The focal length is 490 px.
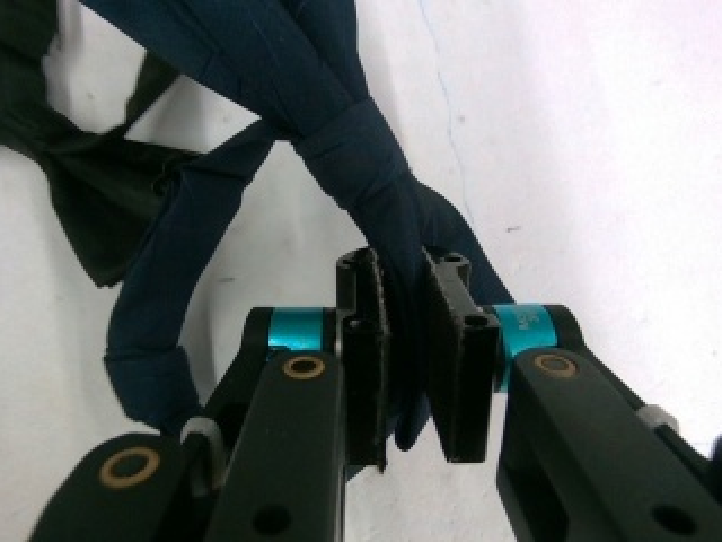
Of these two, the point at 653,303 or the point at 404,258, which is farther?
the point at 653,303

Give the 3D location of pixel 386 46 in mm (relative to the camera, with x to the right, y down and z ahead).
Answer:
(8, -71, 156)

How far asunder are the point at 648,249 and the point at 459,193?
63mm

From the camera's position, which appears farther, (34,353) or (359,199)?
(34,353)

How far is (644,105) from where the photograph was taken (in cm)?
16.1

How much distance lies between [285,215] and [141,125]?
51 mm

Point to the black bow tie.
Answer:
[14,125]

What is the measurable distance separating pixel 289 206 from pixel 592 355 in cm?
9.4

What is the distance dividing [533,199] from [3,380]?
6.50 inches

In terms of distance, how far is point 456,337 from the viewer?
0.076m

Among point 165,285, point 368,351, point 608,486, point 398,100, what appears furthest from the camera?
point 398,100

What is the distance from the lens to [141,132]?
145 mm

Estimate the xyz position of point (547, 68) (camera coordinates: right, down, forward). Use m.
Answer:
(0.060, -0.066, 0.160)

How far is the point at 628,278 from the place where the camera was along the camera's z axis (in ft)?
0.506

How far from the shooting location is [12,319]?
137mm

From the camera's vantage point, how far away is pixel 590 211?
15.6 centimetres

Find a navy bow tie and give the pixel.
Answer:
(344,125)

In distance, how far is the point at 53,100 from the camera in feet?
0.472

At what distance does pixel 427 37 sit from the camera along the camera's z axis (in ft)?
0.517
